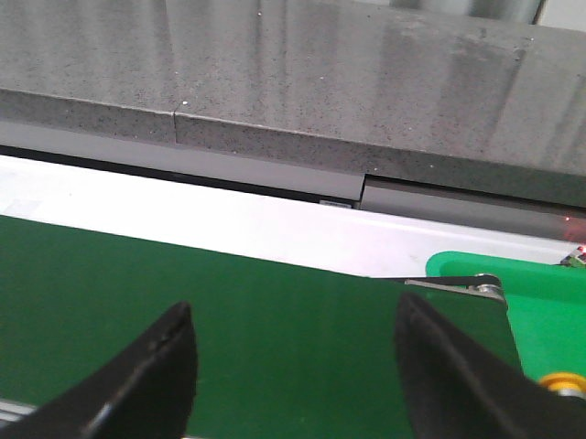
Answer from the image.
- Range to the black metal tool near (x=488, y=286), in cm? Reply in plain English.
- In this image, the depth of the black metal tool near (x=488, y=286) is roughly 36.1 cm.
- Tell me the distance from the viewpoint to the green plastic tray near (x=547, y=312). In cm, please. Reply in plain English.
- Looking through the camera, the green plastic tray near (x=547, y=312) is about 43.5 cm away.
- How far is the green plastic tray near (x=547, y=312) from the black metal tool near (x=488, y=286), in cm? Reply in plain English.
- A string stretched from the green plastic tray near (x=547, y=312) to the black metal tool near (x=488, y=286) would measure 12.1 cm.
